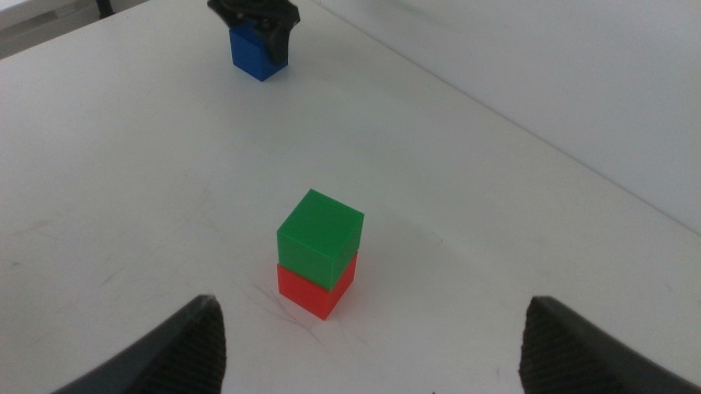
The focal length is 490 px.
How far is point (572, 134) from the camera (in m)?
0.586
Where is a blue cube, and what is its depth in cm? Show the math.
Position in the image: (249, 50)
Opposite edges: (231, 29), (270, 74)
Size in pixels = sqrt((270 - 231)^2 + (74 - 29)^2) = 60 px
True size ≈ 7.0 cm
Distance = focal length * true size / size in pixels = 490 * 7.0 / 60 = 57.2 cm
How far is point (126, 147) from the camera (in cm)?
53.8
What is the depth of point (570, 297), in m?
0.485
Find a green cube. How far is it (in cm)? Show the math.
Position in the image: (320, 230)
Opposite edges: (300, 275), (337, 201)
Size in pixels = sqrt((337 - 300)^2 + (275 - 201)^2) = 83 px
True size ≈ 6.7 cm
Distance = focal length * true size / size in pixels = 490 * 6.7 / 83 = 39.6 cm
